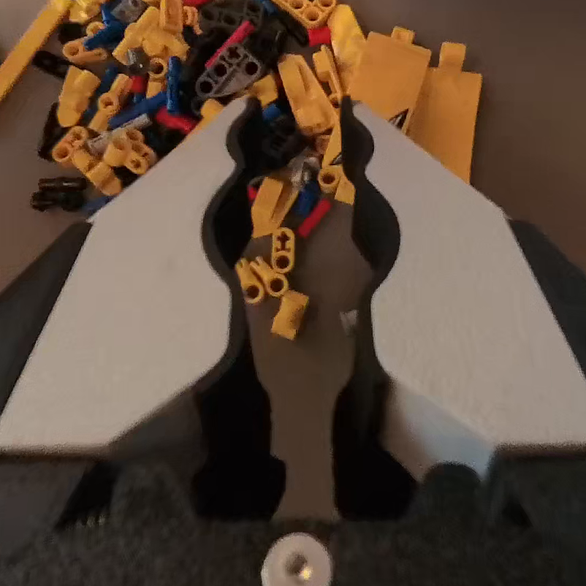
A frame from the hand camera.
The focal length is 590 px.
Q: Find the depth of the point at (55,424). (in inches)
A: 2.8 in
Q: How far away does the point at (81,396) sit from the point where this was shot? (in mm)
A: 73 mm
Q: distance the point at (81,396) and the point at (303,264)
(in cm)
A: 14.2 cm
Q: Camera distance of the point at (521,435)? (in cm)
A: 6.8 cm
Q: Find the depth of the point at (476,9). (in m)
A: 0.211 m
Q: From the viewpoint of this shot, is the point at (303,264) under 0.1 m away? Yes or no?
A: no
